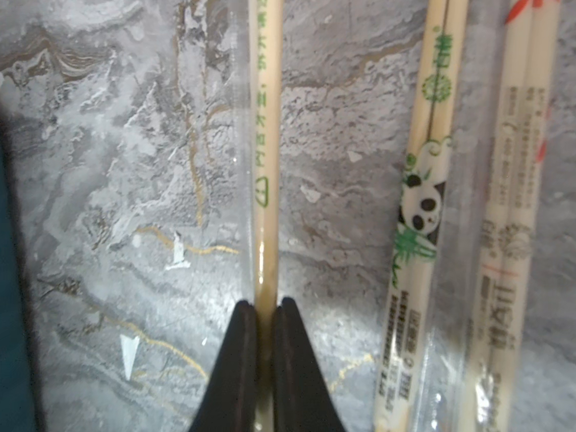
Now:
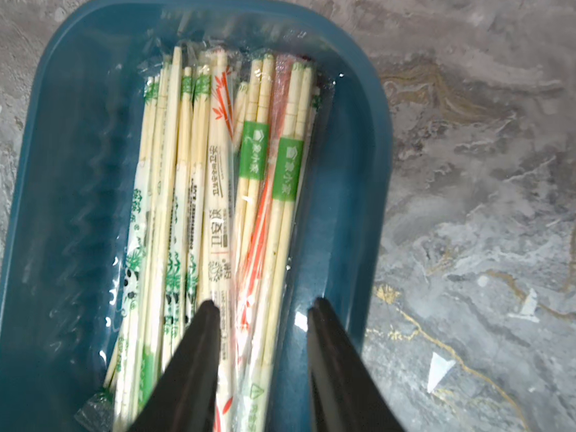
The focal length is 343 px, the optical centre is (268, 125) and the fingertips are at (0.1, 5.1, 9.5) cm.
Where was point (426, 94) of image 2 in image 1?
[45, 62]
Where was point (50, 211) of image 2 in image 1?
out of view
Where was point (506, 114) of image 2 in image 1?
[108, 55]
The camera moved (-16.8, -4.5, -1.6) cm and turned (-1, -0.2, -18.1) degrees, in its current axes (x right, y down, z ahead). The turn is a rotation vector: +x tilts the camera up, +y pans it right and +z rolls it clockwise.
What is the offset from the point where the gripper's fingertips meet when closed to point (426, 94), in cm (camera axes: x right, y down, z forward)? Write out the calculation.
Match in image 1: (45, 62)
Lens distortion: small
With the camera's turn undone = (45, 62) rotated by (1, 0.2, 18.1) degrees = (77, -10)
Disparity in x = 77 - 426 = -349 px
Pixels from centre = 77 - 268 = -191 px
Depth = (focal length × move right - pixels from centre × move ahead) / disparity = (343 × (-16.8) - (-191) × (-1.6)) / (-349) = (-5762.4 - 305.6) / (-349) = -6068 / (-349) = 17.4 cm
Right of the camera = (x - centre x) × depth / focal length = (426 - 268) × 17.4 / 343 = 8.0 cm
Down from the camera = (y - centre y) × depth / focal length = (94 - 125) × 17.4 / 343 = -1.6 cm
Offset = (right, down, depth) - fingertips = (8.0, -1.6, 17.4) - (0.1, 5.1, 9.5) = (7.9, -6.7, 7.9) cm
Between the fingers? no
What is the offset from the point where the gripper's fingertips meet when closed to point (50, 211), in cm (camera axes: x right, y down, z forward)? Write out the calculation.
Match in image 1: out of view, so can't triangulate
Estimated depth ≈ 17.8 cm
Right of the camera ≈ -11.3 cm
Down from the camera ≈ 4.2 cm
Offset = (right, down, depth) - fingertips = (-11.3, 4.2, 17.8) - (0.1, 5.1, 9.5) = (-11.4, -0.9, 8.3) cm
Between the fingers? no
